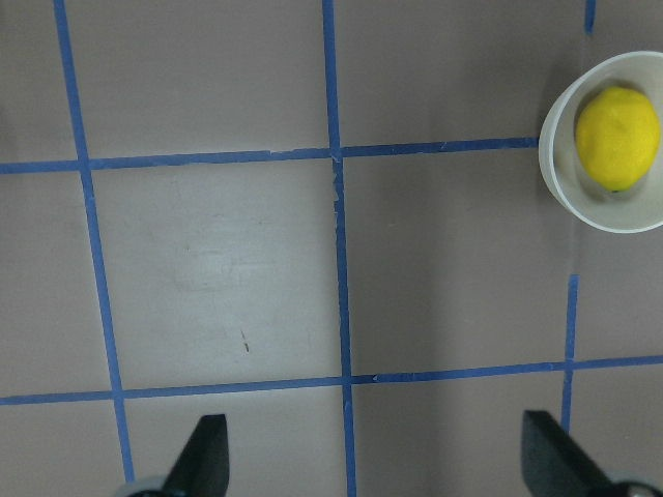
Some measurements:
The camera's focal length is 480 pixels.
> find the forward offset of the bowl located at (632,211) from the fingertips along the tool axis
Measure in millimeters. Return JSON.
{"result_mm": 288}
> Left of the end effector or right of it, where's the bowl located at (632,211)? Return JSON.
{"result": "right"}
